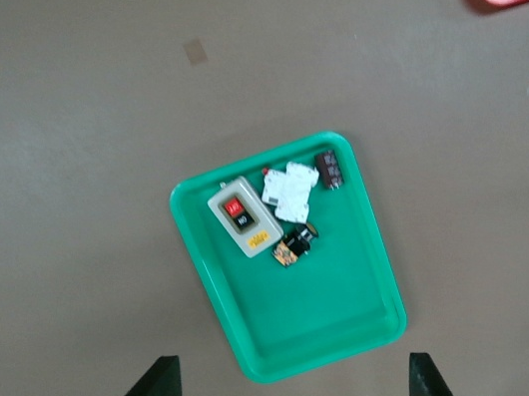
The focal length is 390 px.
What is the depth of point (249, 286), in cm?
58.5
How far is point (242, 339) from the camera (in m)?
0.59
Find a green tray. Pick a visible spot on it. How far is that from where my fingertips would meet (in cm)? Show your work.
Where the fingertips would meet: at (297, 362), depth ≈ 16.4 cm
Green tray: at (296, 318), depth ≈ 60.2 cm
Ahead = object depth - fingertip depth = 60.2 - 16.4 = 43.8 cm
Right of the fingertips ≈ -2.8 cm
Down from the fingertips ≈ 9.8 cm
Total distance = √(ahead² + right² + down²) = √(43.8² + (-2.8)² + 9.8²) = 45.0 cm
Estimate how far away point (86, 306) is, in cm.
58.1
